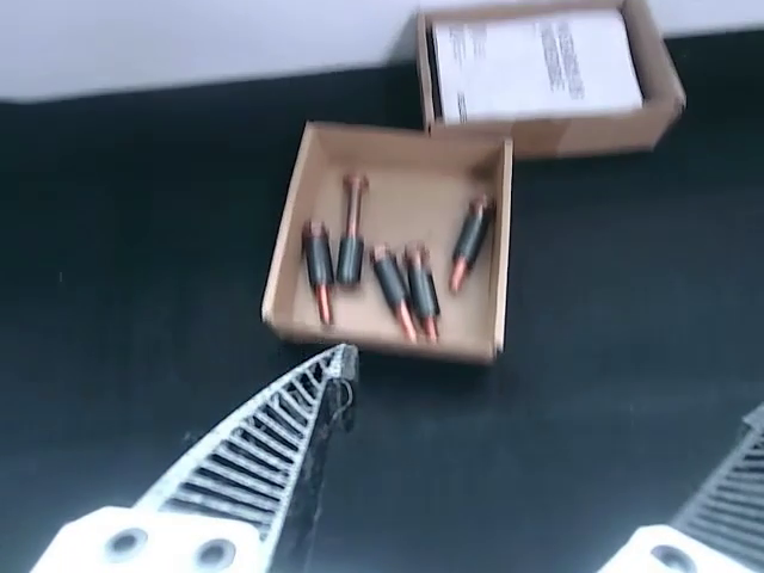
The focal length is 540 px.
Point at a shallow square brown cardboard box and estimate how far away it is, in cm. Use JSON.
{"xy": [425, 179], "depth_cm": 44.2}
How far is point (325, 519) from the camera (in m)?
0.348
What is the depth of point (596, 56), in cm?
42.8
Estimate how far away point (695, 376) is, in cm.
36.2
